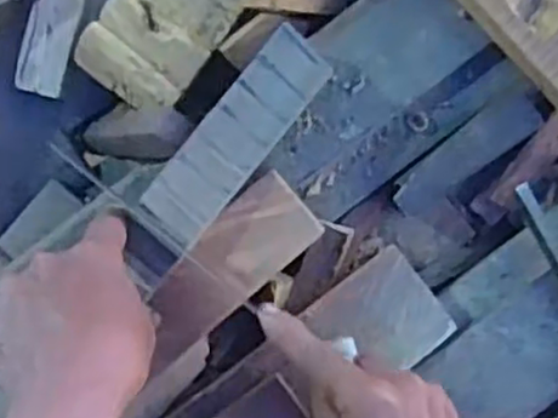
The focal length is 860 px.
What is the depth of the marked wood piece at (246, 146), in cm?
49.1
